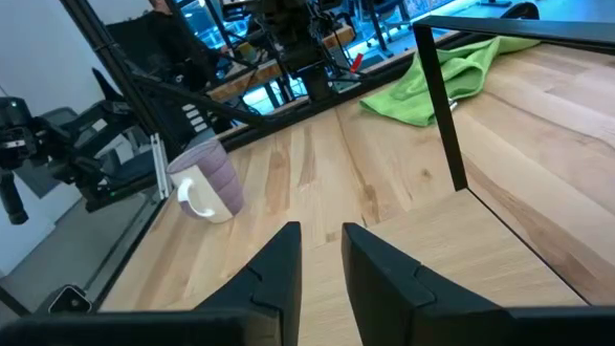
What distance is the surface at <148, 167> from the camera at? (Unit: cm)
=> 88.6 cm.
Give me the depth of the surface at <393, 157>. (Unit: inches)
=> 18.0 in.
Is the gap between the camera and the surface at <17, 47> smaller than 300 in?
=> Yes.
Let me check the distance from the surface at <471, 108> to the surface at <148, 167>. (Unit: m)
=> 0.769 m.
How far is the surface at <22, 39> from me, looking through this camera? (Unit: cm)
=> 365.1 cm.
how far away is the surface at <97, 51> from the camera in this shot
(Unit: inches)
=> 26.6 in.
